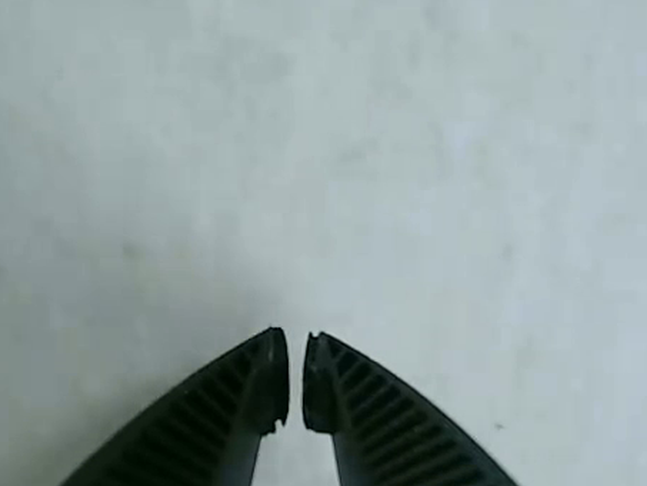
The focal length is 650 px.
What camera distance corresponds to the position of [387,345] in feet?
0.546

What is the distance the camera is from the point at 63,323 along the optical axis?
145mm

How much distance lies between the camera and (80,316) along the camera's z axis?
0.480 feet

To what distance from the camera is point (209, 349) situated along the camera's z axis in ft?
0.501

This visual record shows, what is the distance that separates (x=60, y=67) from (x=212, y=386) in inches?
3.32

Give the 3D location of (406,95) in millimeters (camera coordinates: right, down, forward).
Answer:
(22, -39, 173)

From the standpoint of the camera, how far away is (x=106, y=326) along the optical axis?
0.484 feet

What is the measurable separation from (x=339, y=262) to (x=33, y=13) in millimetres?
91

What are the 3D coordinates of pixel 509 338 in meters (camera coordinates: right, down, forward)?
(0.051, 0.026, 0.176)

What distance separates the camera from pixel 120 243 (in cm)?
15.0

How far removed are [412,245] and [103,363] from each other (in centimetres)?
8.1

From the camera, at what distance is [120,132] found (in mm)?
152

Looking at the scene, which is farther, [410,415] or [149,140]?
[149,140]

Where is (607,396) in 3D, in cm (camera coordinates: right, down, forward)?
(8.1, 4.4, 18.4)

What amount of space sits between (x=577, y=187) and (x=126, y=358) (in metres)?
0.128

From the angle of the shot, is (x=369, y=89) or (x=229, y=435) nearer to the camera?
(x=229, y=435)

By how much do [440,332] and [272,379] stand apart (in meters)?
0.063

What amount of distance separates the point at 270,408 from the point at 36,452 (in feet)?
0.191

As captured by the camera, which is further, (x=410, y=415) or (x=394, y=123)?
(x=394, y=123)

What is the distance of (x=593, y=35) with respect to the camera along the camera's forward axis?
18.8 centimetres

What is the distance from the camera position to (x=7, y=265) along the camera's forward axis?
144 millimetres
